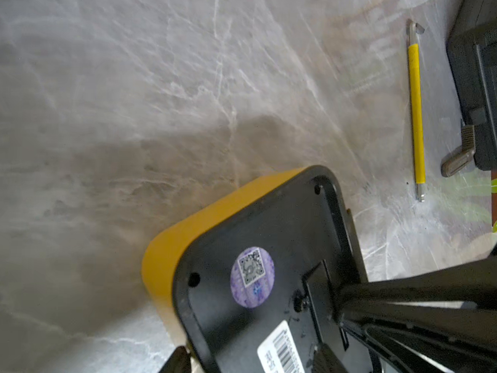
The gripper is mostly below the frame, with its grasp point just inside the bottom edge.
the white label @ [279, 358] z-depth:
11 cm
left or right from the fingertips to the white label @ [279, 358]:
right
